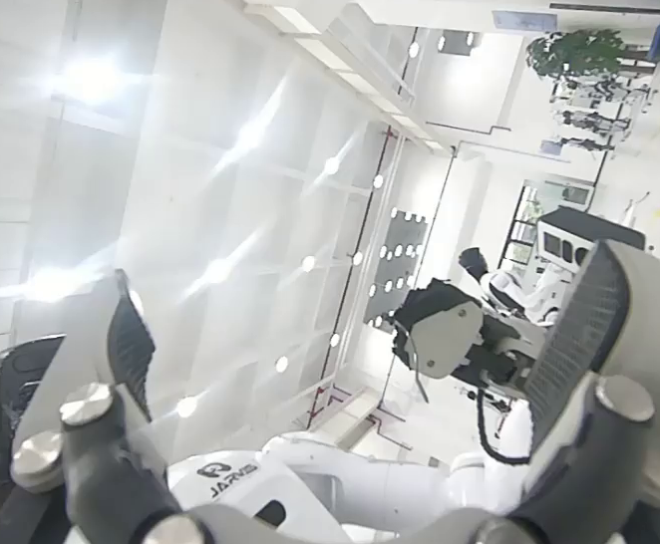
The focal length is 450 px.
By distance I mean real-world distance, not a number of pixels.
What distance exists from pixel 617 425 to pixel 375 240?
8.32m

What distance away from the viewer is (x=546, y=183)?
276.84 inches

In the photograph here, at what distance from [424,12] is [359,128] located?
307.2 cm

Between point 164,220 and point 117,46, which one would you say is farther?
point 164,220

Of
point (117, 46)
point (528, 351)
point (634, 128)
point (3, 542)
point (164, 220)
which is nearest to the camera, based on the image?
point (3, 542)

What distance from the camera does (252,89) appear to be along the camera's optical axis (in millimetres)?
5366

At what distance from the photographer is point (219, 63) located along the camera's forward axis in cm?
488.4

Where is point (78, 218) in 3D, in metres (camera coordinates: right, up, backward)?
(-2.356, 0.521, -4.214)

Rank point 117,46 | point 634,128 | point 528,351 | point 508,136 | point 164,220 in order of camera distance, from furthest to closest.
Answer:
1. point 508,136
2. point 634,128
3. point 164,220
4. point 117,46
5. point 528,351

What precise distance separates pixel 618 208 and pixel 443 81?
369.3cm

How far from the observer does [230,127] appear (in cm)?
527.1

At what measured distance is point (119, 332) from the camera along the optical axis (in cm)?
11.3

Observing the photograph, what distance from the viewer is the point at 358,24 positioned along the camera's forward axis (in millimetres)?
5823

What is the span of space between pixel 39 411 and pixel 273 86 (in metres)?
6.07

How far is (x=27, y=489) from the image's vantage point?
88mm

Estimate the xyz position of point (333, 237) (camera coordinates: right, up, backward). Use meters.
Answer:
(0.078, 0.630, -7.689)

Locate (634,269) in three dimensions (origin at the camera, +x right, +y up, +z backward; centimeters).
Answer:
(7.1, 0.1, -10.0)

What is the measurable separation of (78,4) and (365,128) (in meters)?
4.81

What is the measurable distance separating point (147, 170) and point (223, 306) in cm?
222.1

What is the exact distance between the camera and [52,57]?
3.46 m

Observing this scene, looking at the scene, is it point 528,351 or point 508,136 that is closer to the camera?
point 528,351

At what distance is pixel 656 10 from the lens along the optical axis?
4.02 meters

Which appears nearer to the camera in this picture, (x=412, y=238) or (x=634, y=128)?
(x=634, y=128)
